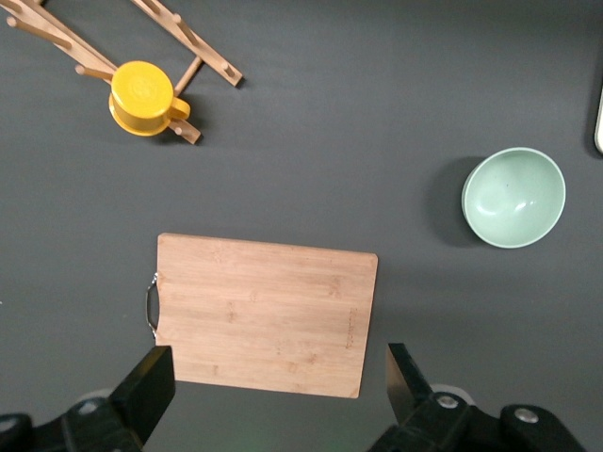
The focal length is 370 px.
Is the tool tip left of the wooden cutting board near 258,315? -> No
What's the forward offset of the wooden cutting board near 258,315 from the fingertips along the tool axis, in inches? Tell me briefly. -> 15.6 in.
